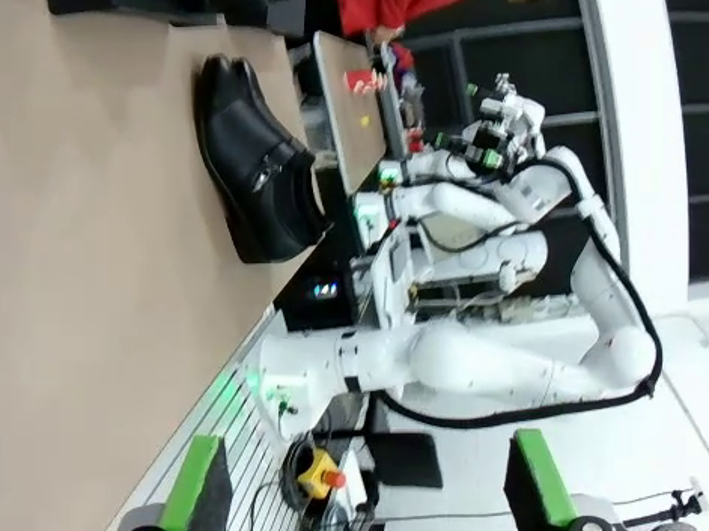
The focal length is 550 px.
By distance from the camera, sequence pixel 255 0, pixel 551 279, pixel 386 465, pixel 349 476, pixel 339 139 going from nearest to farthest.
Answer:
pixel 255 0 < pixel 349 476 < pixel 339 139 < pixel 386 465 < pixel 551 279

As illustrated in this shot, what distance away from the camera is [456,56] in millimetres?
4317

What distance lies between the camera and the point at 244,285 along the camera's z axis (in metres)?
0.690

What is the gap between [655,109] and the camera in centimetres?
387.5

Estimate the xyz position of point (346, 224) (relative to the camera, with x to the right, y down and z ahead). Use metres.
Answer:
(-0.028, -0.151, 2.025)

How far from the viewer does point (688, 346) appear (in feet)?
12.343

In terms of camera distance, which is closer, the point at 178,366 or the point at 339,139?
the point at 178,366

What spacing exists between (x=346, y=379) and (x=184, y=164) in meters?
0.527

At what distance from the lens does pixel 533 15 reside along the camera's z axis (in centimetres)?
407.3

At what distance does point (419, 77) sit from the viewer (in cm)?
446.0

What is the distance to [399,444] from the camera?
94.11 inches

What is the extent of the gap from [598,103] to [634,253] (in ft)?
4.353

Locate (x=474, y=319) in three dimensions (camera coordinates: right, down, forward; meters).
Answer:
(1.051, 0.469, 4.675)

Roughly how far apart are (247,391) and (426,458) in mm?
1589

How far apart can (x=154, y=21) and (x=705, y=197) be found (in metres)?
4.854

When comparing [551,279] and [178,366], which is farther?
[551,279]

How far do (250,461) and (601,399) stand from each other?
618 millimetres

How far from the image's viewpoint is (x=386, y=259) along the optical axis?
2306 millimetres

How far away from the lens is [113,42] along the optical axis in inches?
17.96

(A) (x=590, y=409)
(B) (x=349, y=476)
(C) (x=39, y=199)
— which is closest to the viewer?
(C) (x=39, y=199)

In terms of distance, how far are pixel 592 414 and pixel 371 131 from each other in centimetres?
248.0

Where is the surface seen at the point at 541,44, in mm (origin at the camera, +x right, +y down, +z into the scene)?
(1543, -1874, 4148)
